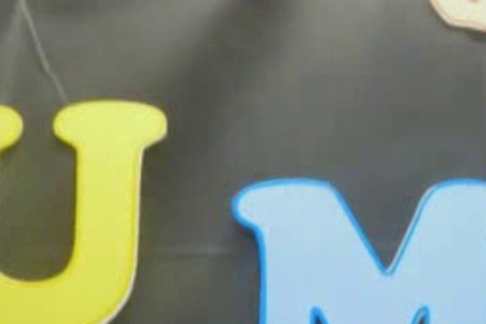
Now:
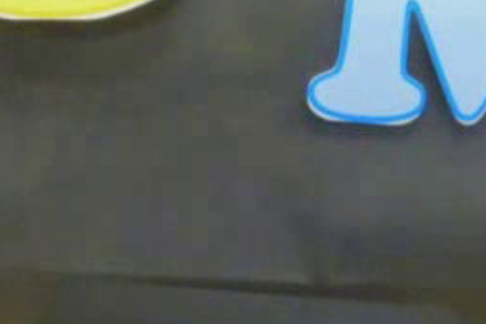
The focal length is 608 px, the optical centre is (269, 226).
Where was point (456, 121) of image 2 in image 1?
out of view
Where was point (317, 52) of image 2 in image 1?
out of view
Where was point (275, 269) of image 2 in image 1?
out of view
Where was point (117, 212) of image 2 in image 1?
out of view
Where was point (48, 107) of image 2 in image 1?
out of view
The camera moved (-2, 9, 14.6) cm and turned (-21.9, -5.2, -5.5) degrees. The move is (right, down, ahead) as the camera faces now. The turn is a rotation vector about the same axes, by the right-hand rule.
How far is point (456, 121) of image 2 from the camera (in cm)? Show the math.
Same point in image 1: out of view, so can't triangulate
Estimated depth ≈ 58.0 cm
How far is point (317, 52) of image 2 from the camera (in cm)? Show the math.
Same point in image 1: out of view, so can't triangulate
Estimated depth ≈ 56.2 cm
